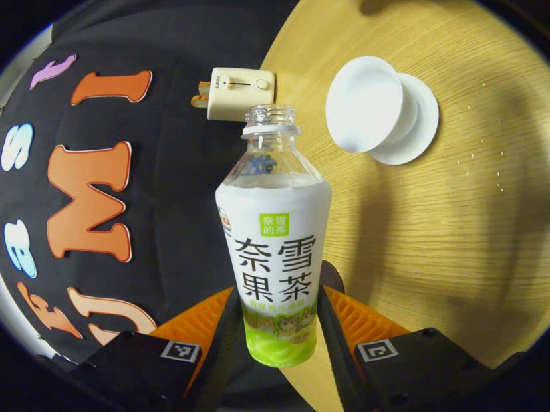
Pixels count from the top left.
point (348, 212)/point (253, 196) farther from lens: point (348, 212)
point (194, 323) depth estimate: 0.091m
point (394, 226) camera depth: 0.190m
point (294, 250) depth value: 0.097m
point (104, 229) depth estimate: 0.522m
